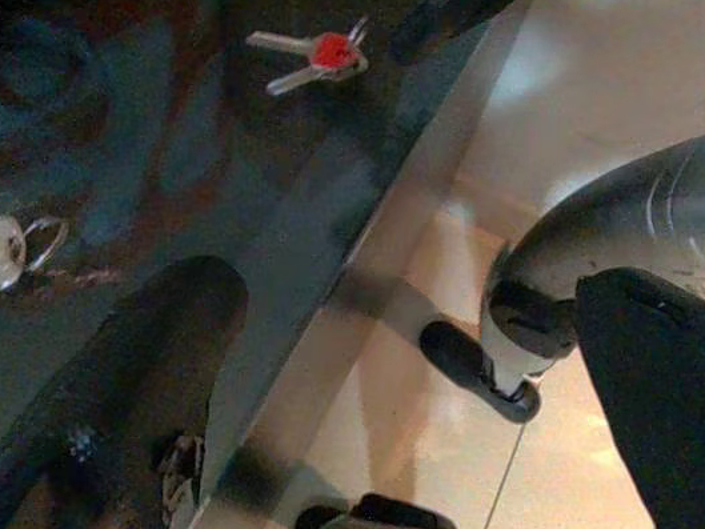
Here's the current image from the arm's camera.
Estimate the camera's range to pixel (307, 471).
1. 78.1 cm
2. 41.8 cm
1. 78.1 cm
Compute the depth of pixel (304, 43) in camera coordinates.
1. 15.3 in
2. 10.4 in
2. 10.4 in
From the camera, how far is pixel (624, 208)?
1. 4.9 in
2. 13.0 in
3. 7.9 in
2. 13.0 in
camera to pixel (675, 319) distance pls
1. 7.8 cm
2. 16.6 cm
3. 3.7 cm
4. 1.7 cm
1. 7.8 cm
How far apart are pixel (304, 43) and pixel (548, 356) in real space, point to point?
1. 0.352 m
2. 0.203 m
1. 0.352 m
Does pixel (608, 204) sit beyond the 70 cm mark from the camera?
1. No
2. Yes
1. No
